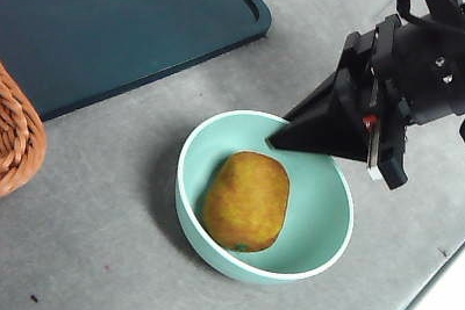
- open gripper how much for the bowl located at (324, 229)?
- I'd estimate 12.0 centimeters.
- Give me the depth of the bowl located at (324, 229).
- Maybe 36.5 centimeters.
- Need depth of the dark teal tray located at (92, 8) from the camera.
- That's 39.5 centimeters.
